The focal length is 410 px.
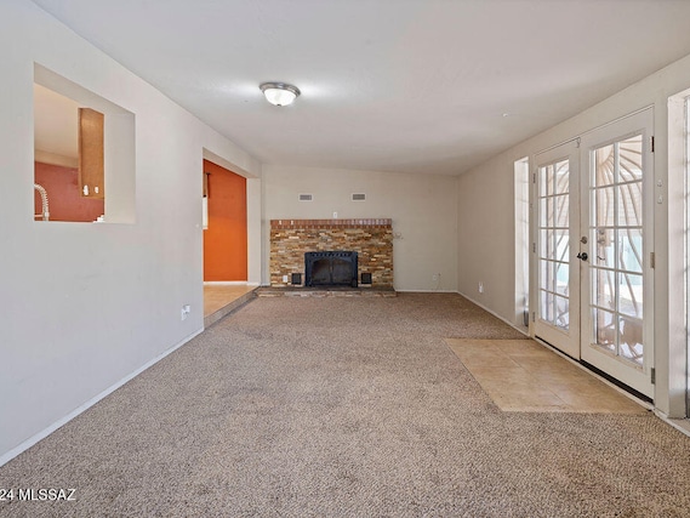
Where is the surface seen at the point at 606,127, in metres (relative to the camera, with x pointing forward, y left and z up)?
(2.99, -1.97, 0.98)

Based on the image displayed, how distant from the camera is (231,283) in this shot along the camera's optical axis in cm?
777

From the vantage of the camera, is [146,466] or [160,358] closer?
[146,466]

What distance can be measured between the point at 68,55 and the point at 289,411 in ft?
8.18

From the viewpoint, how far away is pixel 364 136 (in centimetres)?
477

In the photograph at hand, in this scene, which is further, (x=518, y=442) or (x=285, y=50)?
(x=285, y=50)

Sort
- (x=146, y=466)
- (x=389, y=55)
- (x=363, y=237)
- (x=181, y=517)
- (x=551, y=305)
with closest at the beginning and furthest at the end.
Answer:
1. (x=181, y=517)
2. (x=146, y=466)
3. (x=389, y=55)
4. (x=551, y=305)
5. (x=363, y=237)

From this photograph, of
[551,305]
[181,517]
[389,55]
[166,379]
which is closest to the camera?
[181,517]

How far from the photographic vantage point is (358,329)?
4.72 metres

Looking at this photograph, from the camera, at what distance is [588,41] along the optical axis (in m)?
2.16

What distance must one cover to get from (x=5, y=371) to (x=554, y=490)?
2.62 meters

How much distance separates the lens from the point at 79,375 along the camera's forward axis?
256 cm

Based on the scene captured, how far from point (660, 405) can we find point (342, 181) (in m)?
6.04

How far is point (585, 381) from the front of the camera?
3003mm

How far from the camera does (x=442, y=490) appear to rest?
1722 mm

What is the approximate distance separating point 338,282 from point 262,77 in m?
5.06

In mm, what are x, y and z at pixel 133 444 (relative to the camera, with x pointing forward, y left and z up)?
(2143, 1098, -967)

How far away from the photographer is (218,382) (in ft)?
9.98

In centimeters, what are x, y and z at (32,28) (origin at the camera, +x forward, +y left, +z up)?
(216, 163, 120)

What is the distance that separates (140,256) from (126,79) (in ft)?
4.30

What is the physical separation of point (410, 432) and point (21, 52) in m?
2.85

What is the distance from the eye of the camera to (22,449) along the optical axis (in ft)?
6.88
